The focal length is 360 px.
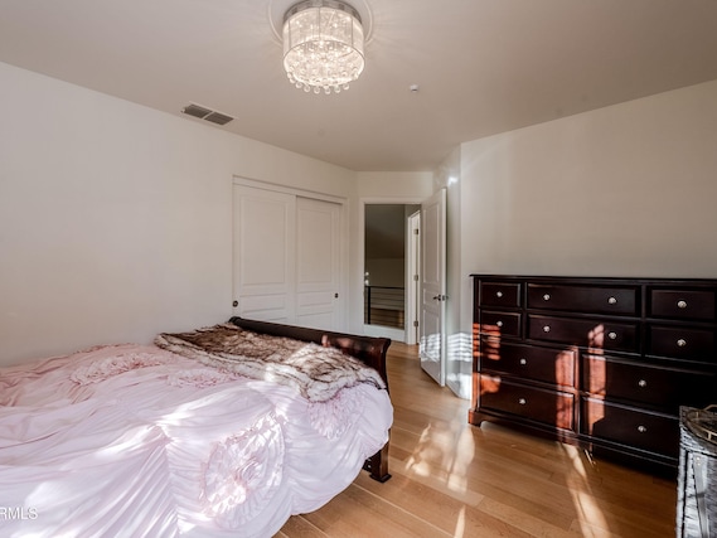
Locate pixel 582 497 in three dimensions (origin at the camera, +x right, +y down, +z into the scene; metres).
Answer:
(1.21, 1.23, 1.96)

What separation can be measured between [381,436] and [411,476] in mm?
440

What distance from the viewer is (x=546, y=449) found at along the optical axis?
2.50 m

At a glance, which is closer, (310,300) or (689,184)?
(689,184)

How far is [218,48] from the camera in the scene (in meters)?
1.97

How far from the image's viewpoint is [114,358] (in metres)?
1.89

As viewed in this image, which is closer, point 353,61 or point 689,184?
point 353,61

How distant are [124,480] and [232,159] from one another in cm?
277

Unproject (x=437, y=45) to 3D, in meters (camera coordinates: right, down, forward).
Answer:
(0.43, -1.22, 1.96)

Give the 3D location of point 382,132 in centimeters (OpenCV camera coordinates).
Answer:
(21, -122, 322)

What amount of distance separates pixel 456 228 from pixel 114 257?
2.96 metres

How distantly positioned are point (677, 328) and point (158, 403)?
2.74 metres

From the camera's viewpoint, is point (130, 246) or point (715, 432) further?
point (130, 246)

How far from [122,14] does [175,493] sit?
2098 millimetres

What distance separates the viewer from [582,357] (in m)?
2.41

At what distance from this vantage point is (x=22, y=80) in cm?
214

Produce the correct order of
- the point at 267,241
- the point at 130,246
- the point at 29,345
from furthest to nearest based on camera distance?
the point at 267,241 → the point at 130,246 → the point at 29,345

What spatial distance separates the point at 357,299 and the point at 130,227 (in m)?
2.69

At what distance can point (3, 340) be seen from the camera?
2.08 m

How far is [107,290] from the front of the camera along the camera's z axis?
97.5 inches

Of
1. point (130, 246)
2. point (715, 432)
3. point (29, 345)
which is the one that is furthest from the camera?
point (130, 246)

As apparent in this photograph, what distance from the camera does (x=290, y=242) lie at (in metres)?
3.85

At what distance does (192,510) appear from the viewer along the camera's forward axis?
118 centimetres
